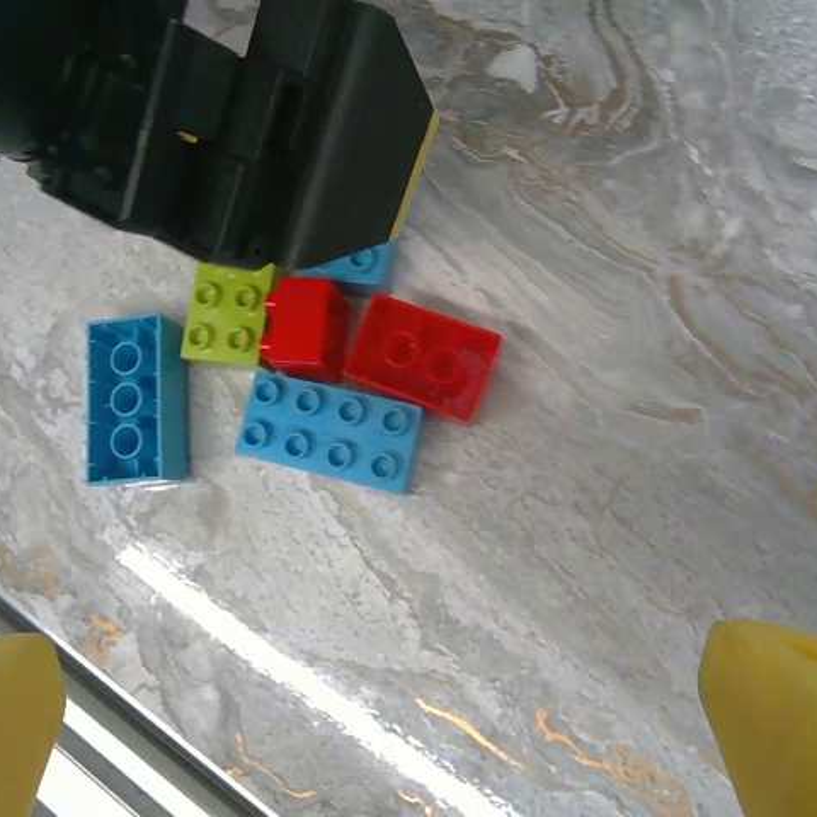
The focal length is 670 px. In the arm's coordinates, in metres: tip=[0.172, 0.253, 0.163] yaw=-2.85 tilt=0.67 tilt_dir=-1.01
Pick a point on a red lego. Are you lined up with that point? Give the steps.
Red lego: pixel (417, 356)
Where the gripper would land if it went straight down: (469, 590)
Error right in the image ≈ -0.012 m
Error up in the image ≈ 0.081 m
Image right, in the arm's axes = (cos(yaw), sin(yaw)) = (cos(-2.85), sin(-2.85)) = (-0.958, -0.287)
Image up, in the arm's axes = (-sin(yaw), cos(yaw)) = (0.287, -0.958)
Move = error right · image right + error up · image up = -0.012 · (-0.958, -0.287) + 0.081 · (0.287, -0.958) = (0.035, -0.074) m
Target = tip + move = (0.172, 0.253) + (0.035, -0.074) = (0.207, 0.179) m
Distance to move = √(0.035² + (-0.074)²) = 0.082 m
Lined up (within 0.02 m)? 0.082 ≥ 0.02, so no
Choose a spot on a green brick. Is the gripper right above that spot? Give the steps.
Green brick: pixel (225, 324)
Where the gripper would land if it went straight down: (469, 590)
Error right in the image ≈ -0.085 m
Error up in the image ≈ 0.100 m
Image right, in the arm's axes = (cos(yaw), sin(yaw)) = (cos(-2.85), sin(-2.85)) = (-0.958, -0.287)
Image up, in the arm's axes = (-sin(yaw), cos(yaw)) = (0.287, -0.958)
Move = error right · image right + error up · image up = -0.085 · (-0.958, -0.287) + 0.100 · (0.287, -0.958) = (0.110, -0.071) m
Target = tip + move = (0.172, 0.253) + (0.110, -0.071) = (0.282, 0.182) m
Distance to move = √(0.110² + (-0.071)²) = 0.131 m
Lined up (within 0.02 m)? 0.131 ≥ 0.02, so no
